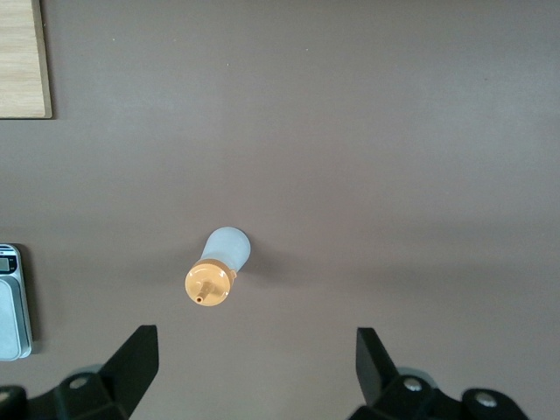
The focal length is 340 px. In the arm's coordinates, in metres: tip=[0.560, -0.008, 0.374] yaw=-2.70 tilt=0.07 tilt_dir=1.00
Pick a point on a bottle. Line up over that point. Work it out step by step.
Bottle: at (220, 266)
Going straight down, the gripper lands at: (286, 213)
Error right in the picture ≈ -0.072 m
Error up in the picture ≈ -0.038 m
Picture right, in the arm's axes = (cos(yaw), sin(yaw)) = (cos(-2.70), sin(-2.70)) = (-0.904, -0.427)
Picture up, in the arm's axes = (-sin(yaw), cos(yaw)) = (0.427, -0.904)
Move = error right × picture right + error up × picture up = -0.072 × (-0.904, -0.427) + (-0.038) × (0.427, -0.904) = (0.049, 0.065) m
Target = tip + move = (0.560, -0.008) + (0.049, 0.065) = (0.609, 0.057) m
Length of the move = √(0.049² + 0.065²) = 0.081 m
Lined up before the move (within 0.02 m)? 0.081 ≥ 0.02, so no
